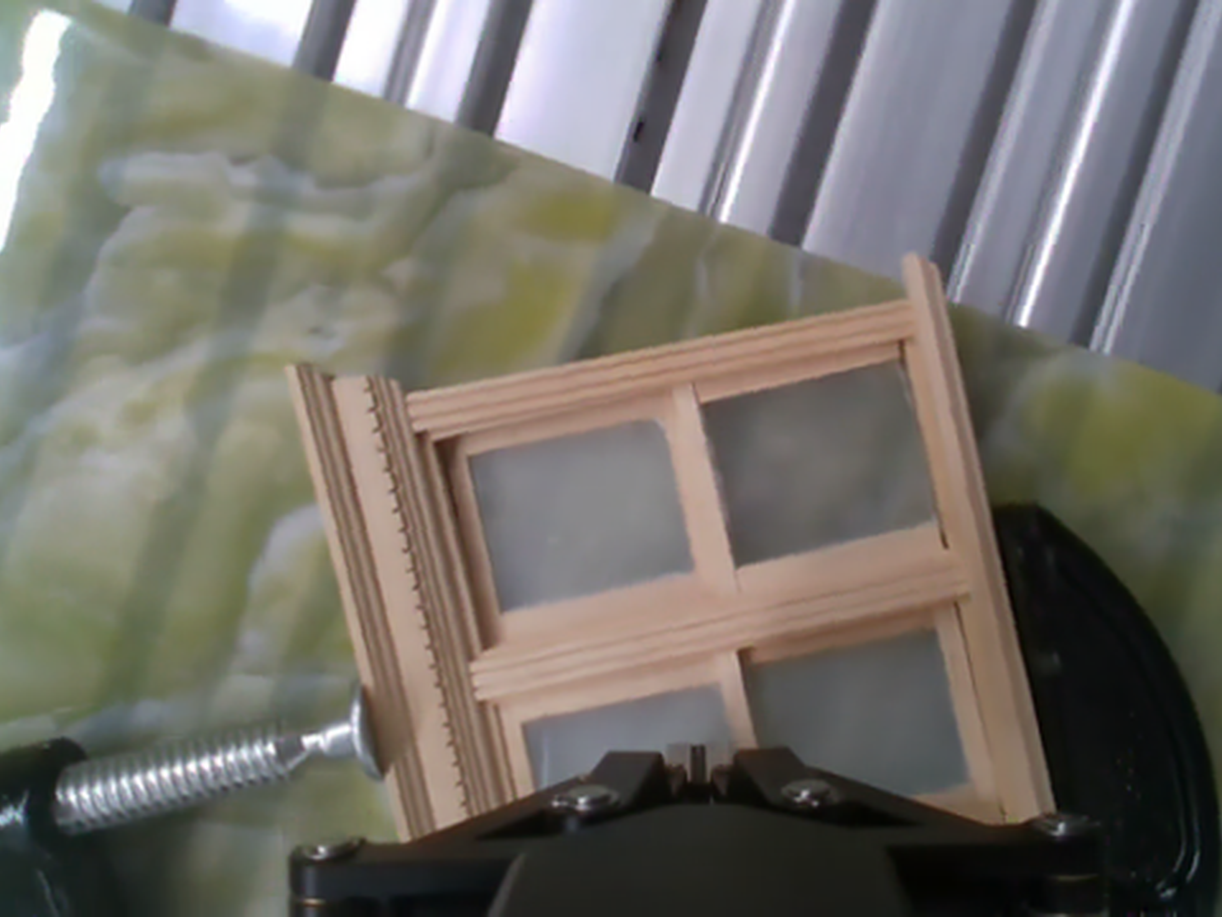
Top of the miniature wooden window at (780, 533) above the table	28mm
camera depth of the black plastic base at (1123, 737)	269mm
